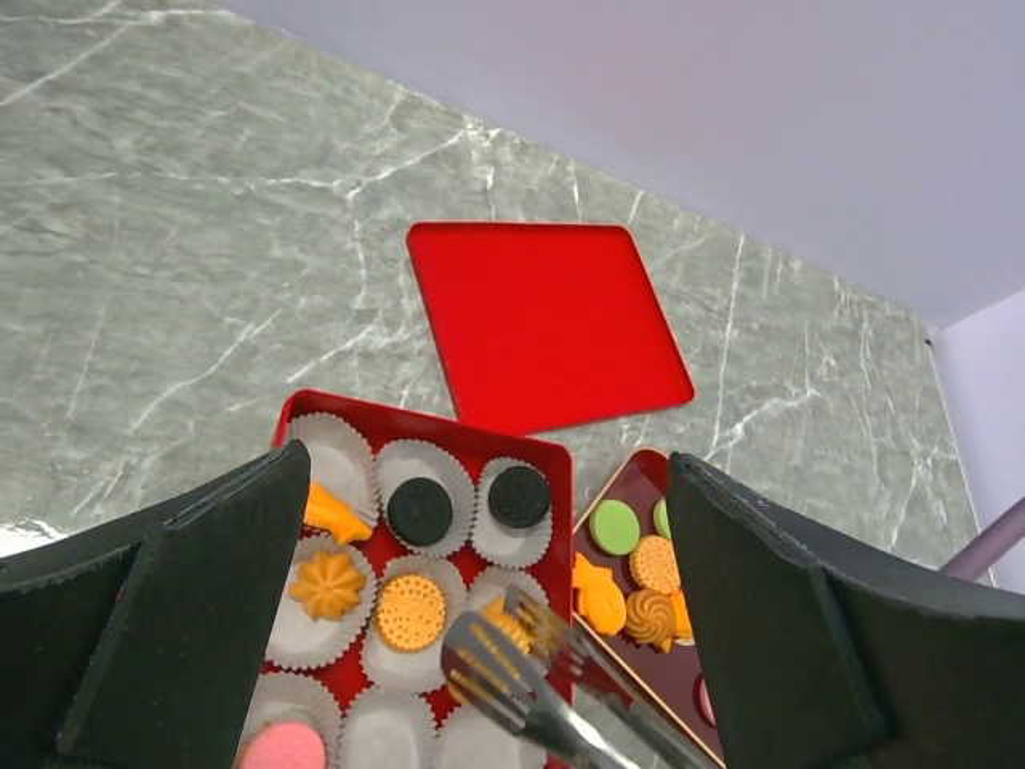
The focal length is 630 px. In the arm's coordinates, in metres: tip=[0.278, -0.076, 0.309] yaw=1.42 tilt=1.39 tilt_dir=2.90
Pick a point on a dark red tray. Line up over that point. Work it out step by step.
Dark red tray: at (381, 423)
Where the gripper would land: (286, 615)
Offset right in the picture ~ 0.036 m
Offset up in the picture ~ 0.121 m
Picture right, in the arm's axes = (cos(yaw), sin(yaw)) = (cos(1.42), sin(1.42)) = (0.150, 0.989)
Picture up, in the arm's axes = (-sin(yaw), cos(yaw)) = (-0.989, 0.150)
Move = offset right * picture right + offset up * picture up = 0.036 * (0.150, 0.989) + 0.121 * (-0.989, 0.150) = (-0.114, 0.054) m
Goal = tip + move = (0.278, -0.076) + (-0.114, 0.054) = (0.164, -0.022) m
Length of the move = sqrt((-0.114)**2 + 0.054**2) = 0.126 m
Lined up to begin with (within 0.02 m)? 0.126 >= 0.02, so no
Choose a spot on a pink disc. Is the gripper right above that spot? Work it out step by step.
Pink disc: at (293, 745)
Where the gripper would land: (286, 615)
Offset right in the picture ~ 0.012 m
Offset up in the picture ~ -0.069 m
Picture right, in the arm's axes = (cos(yaw), sin(yaw)) = (cos(1.42), sin(1.42)) = (0.150, 0.989)
Picture up, in the arm's axes = (-sin(yaw), cos(yaw)) = (-0.989, 0.150)
Move = offset right * picture right + offset up * picture up = 0.012 * (0.150, 0.989) + (-0.069) * (-0.989, 0.150) = (0.070, 0.002) m
Goal = tip + move = (0.278, -0.076) + (0.070, 0.002) = (0.348, -0.074) m
Length of the move = sqrt(0.070**2 + 0.002**2) = 0.070 m
Lined up (within 0.02 m)? 0.070 >= 0.02, so no
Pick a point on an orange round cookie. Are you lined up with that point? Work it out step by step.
Orange round cookie: at (652, 561)
Where the gripper would land: (286, 615)
Offset right in the picture ~ 0.269 m
Offset up in the picture ~ 0.059 m
Picture right, in the arm's axes = (cos(yaw), sin(yaw)) = (cos(1.42), sin(1.42)) = (0.150, 0.989)
Picture up, in the arm's axes = (-sin(yaw), cos(yaw)) = (-0.989, 0.150)
Move = offset right * picture right + offset up * picture up = 0.269 * (0.150, 0.989) + 0.059 * (-0.989, 0.150) = (-0.018, 0.275) m
Goal = tip + move = (0.278, -0.076) + (-0.018, 0.275) = (0.260, 0.199) m
Length of the move = sqrt((-0.018)**2 + 0.275**2) = 0.276 m
Lined up (within 0.02 m)? 0.276 >= 0.02, so no
